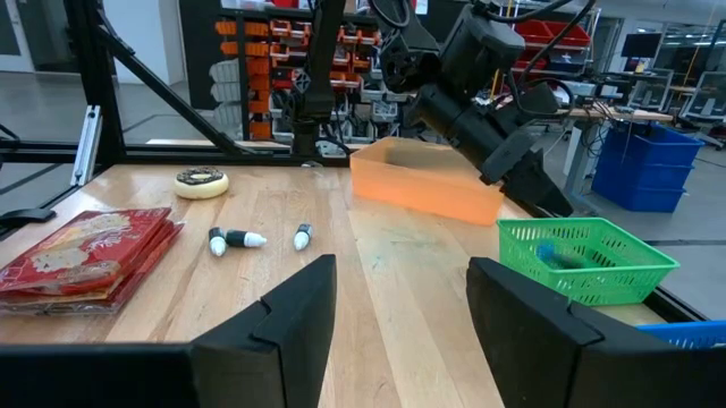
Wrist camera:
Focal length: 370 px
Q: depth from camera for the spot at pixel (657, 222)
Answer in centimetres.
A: 270.3 centimetres from the camera.
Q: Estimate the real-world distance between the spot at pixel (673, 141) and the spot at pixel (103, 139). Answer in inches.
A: About 139.7 inches, straight-line.
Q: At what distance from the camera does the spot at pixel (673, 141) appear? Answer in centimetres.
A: The camera is 277.1 centimetres from the spot at pixel (673, 141).
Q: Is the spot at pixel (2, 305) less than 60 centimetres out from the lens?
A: Yep.
